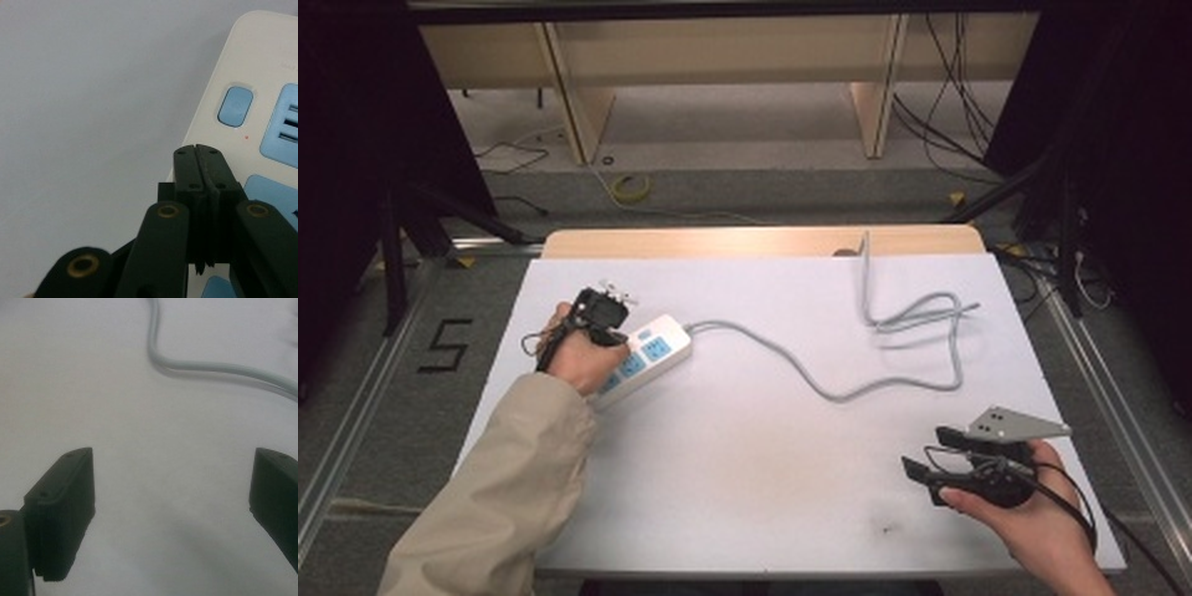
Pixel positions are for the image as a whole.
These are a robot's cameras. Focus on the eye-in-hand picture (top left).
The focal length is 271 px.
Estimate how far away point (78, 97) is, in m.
0.174
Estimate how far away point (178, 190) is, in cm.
7.6
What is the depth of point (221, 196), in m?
0.074
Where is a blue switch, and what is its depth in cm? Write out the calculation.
Pixel: (235, 104)
Edge pixels: (228, 124), (242, 87)
Apparent span = √((242 - 228)² + (124 - 87)²) = 40 px
Physical span ≈ 1.8 cm
Depth = focal length × physical span / apparent span = 271 × 1.8 / 40 = 12.2 cm
